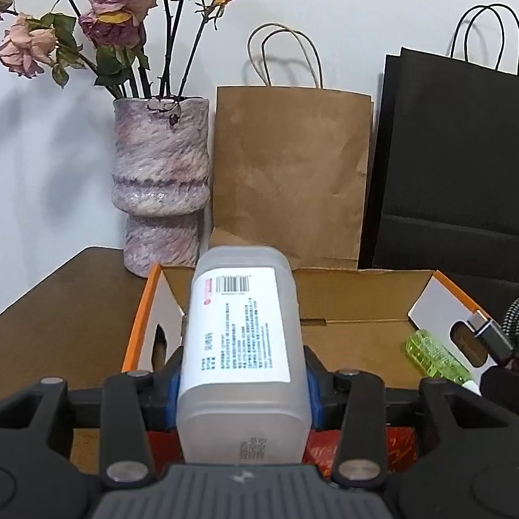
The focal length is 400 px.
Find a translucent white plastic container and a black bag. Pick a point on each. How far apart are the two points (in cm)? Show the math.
Translucent white plastic container: pixel (242, 408), depth ≈ 9.8 cm
Black bag: pixel (469, 146), depth ≈ 40.3 cm
Difference in the image plane ≈ 31.7 cm
Depth difference = 40.3 − 9.8 = 30.5 cm
Straight-line distance = √(difference in the image plane² + depth difference²) = √(31.7² + 30.5²) = 44.0 cm
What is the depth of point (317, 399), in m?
0.104
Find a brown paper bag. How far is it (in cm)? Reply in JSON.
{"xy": [289, 158], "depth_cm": 49.3}
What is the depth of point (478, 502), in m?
0.045
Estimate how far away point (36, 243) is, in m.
0.688
